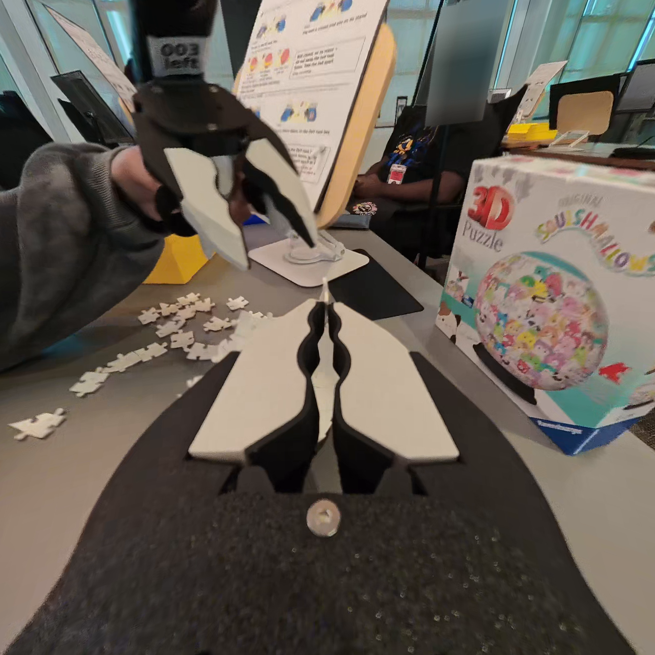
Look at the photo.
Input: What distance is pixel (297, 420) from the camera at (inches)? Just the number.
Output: 2.8
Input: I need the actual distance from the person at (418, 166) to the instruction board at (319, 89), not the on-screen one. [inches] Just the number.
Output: 37.8
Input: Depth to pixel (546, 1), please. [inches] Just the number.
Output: 161.6
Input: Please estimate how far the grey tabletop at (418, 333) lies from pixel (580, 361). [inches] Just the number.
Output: 6.8
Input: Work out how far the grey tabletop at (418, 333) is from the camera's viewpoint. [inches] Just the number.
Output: 14.1
